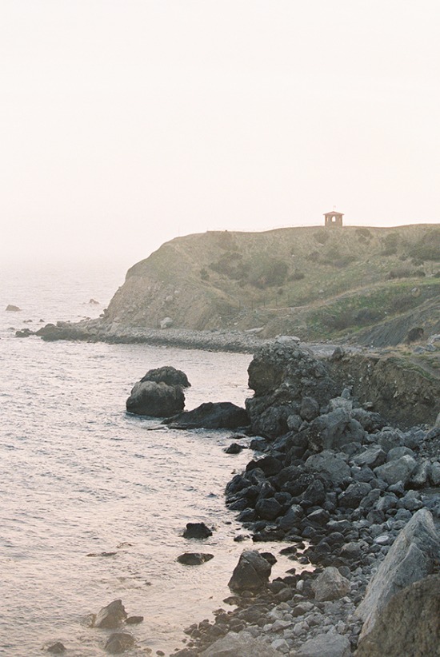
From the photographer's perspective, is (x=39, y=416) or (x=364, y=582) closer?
(x=364, y=582)

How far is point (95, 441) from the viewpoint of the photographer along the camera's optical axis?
1955 inches

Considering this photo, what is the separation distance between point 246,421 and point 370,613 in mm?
32370

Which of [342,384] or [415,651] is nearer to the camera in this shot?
[415,651]

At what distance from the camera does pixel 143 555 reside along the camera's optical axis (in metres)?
30.9

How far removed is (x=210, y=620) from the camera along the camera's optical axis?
82.2 ft

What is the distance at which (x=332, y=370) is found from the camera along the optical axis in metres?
55.3

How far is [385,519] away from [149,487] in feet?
41.0

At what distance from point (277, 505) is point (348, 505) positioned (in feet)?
10.6

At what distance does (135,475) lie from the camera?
4191 cm

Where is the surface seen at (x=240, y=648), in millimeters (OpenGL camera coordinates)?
(556, -8735, -21109)

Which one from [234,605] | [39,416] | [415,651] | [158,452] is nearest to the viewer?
[415,651]

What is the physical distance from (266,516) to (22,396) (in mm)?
35841

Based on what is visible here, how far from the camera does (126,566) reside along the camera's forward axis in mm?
29812

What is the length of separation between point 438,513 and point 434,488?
4500 millimetres

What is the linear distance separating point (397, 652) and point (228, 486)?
71.3 ft

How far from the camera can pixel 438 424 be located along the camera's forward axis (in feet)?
141

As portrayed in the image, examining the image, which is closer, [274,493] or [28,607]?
[28,607]

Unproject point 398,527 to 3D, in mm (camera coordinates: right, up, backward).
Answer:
(7270, -8120, -31625)

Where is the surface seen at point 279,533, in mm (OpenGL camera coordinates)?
(2509, -8638, -32594)

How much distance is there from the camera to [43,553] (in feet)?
102

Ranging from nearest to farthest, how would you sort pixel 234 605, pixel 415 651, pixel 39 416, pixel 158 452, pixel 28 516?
1. pixel 415 651
2. pixel 234 605
3. pixel 28 516
4. pixel 158 452
5. pixel 39 416

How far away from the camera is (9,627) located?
24938 mm
